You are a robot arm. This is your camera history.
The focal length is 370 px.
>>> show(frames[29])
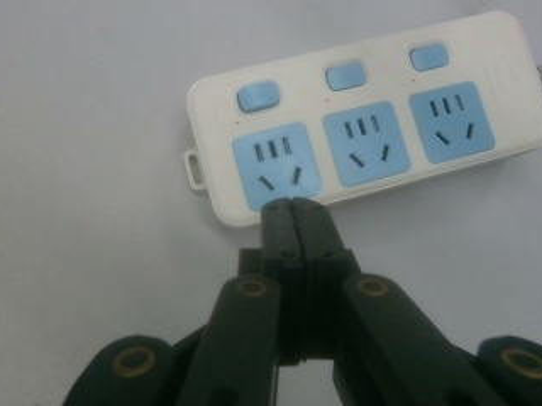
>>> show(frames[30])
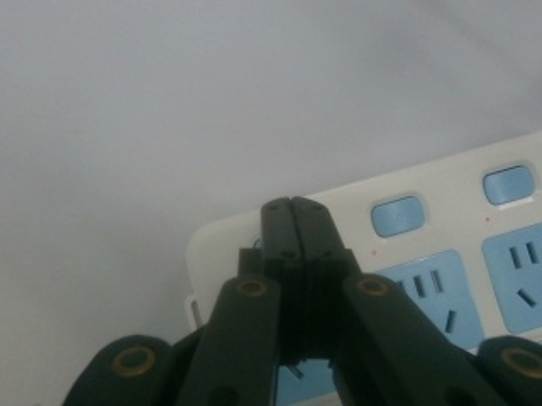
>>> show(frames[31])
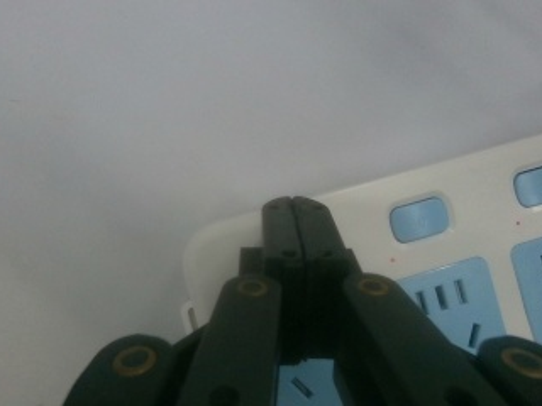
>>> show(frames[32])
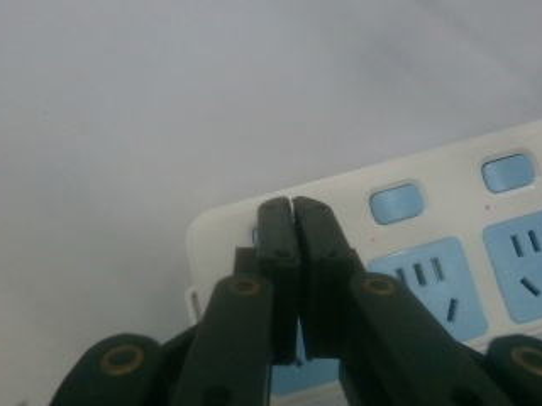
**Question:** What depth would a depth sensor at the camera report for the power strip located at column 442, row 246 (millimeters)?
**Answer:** 129mm

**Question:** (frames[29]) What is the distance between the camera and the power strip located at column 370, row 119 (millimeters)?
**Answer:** 171mm

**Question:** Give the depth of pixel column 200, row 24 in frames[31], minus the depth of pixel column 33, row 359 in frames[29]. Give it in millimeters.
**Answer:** -31mm

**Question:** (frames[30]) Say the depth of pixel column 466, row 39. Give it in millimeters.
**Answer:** 170mm

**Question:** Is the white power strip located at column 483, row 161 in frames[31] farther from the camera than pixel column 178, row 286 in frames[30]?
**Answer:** no

